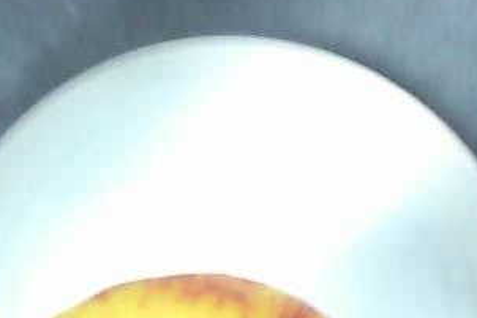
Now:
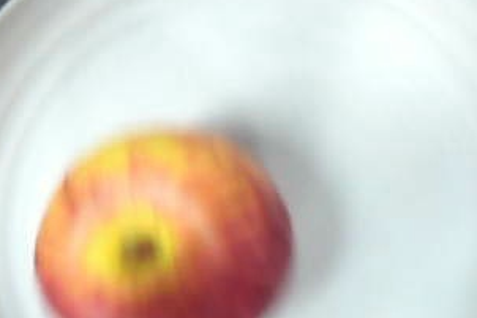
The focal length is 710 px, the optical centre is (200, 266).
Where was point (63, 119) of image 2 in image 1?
[67, 229]
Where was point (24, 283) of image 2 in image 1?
out of view
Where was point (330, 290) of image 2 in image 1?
out of view
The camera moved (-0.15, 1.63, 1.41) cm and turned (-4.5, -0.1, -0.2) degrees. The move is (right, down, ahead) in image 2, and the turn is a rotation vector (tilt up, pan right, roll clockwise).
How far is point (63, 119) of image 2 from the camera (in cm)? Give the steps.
Match in image 1: (67, 229)
Lens distortion: small
With the camera's turn undone = (67, 229) rotated by (4.5, 0.1, 0.2) degrees = (68, 172)
Disparity in y = 172 − 119 = 53 px
Pixels from centre = 172 − 266 = -94 px
Depth = (focal length × move down − pixels from centre × move ahead) ÷ disparity = (710 × 1.63 − (-94) × 1.41) ÷ 53 = (1157.3 − (-132.54)) ÷ 53 = 1289.84 ÷ 53 = 24.3 cm
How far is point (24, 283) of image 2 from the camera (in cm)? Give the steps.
Match in image 1: out of view, so can't triangulate
Depth by eye ≈ 24.3 cm
